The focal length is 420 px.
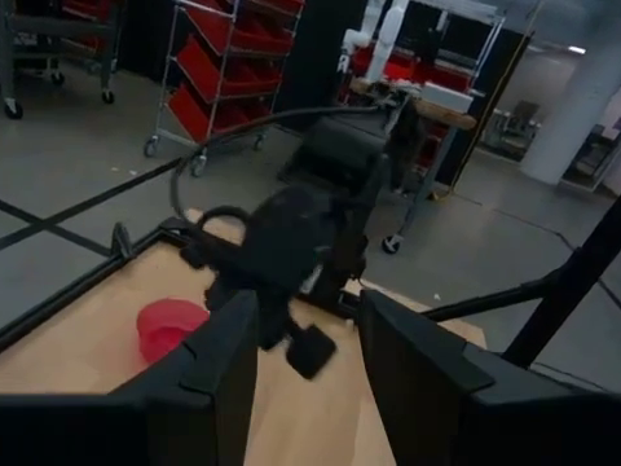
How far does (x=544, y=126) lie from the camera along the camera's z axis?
5.422m

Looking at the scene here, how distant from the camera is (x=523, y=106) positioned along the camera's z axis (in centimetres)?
547.1

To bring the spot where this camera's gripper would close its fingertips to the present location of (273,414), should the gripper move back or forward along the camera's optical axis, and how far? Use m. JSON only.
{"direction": "forward", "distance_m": 0.469}

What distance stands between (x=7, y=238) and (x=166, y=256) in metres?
1.435

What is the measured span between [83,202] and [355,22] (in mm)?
2990

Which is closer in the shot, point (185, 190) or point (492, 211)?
point (185, 190)

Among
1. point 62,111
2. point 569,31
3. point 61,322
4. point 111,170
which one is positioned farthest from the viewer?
point 569,31

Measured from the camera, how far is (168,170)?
2.906 m

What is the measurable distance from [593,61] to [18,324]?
619.6cm

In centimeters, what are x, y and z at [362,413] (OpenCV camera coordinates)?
(7.8, 27.3, 63.7)

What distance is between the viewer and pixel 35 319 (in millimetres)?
553

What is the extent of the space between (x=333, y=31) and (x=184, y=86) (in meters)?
1.787

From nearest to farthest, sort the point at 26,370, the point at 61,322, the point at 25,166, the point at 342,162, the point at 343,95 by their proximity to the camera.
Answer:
the point at 342,162
the point at 26,370
the point at 61,322
the point at 25,166
the point at 343,95

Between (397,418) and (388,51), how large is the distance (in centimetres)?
263.7

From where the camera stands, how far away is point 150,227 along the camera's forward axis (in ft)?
7.335

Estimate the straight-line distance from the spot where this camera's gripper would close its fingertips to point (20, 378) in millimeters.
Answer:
543

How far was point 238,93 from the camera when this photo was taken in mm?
3016

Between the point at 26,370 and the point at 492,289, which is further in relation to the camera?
the point at 492,289

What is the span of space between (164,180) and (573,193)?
543.7 centimetres

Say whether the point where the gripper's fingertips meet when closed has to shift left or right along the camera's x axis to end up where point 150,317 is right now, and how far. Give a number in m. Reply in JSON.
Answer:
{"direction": "left", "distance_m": 0.241}

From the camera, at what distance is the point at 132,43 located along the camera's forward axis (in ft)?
14.237

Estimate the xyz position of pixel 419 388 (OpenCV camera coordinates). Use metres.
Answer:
(0.019, 0.027, 0.075)

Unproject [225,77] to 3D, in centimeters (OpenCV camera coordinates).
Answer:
(-59.2, -108.1, 286.4)

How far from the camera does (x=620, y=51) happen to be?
5.017 metres

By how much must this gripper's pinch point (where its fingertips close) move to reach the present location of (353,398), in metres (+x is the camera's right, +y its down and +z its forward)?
(0.066, 0.239, 0.551)

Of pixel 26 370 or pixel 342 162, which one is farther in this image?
pixel 26 370

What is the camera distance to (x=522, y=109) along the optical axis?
5.485 meters
